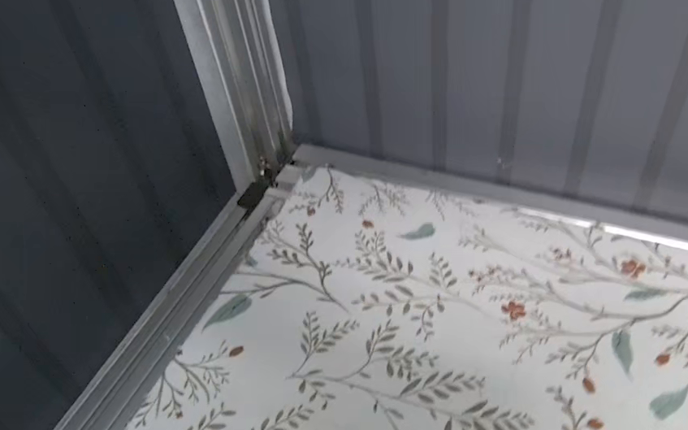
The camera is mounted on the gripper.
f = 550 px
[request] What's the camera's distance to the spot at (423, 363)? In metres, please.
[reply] 0.317 m
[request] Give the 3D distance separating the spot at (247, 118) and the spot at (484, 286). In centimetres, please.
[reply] 25.2 cm
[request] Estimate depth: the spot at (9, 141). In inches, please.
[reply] 13.3 in
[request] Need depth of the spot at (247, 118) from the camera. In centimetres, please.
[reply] 50.0 cm
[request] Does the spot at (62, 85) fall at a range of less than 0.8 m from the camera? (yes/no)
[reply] Yes
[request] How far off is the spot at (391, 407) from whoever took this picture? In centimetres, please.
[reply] 30.0 cm
